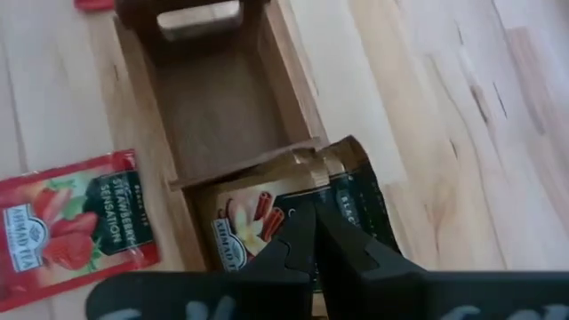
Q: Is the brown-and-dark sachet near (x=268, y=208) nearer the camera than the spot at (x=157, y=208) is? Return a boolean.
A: true
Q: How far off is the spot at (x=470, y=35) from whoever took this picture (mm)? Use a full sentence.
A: From the lens, the spot at (x=470, y=35) is about 230 millimetres away.
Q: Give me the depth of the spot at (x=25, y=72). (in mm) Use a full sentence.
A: The spot at (x=25, y=72) is at a depth of 162 millimetres.
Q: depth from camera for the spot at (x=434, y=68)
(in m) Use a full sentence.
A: The estimated depth of the spot at (x=434, y=68) from the camera is 0.218 metres.
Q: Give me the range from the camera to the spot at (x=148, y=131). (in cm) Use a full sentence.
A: In this image, the depth of the spot at (x=148, y=131) is roughly 17.0 centimetres.
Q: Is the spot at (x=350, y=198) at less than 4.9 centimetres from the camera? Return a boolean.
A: false
